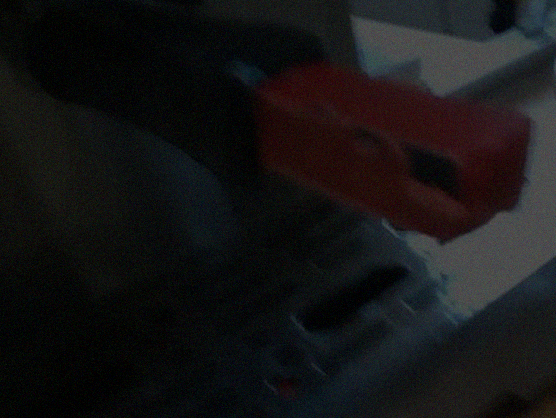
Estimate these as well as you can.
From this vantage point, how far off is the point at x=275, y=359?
Approximately 33.9 cm.
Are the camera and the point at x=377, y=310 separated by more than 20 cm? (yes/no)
Yes.
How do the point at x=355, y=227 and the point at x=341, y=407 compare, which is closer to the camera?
The point at x=341, y=407.
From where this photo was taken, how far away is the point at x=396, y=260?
Approximately 38.7 cm.
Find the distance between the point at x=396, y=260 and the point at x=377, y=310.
Approximately 3.5 cm.
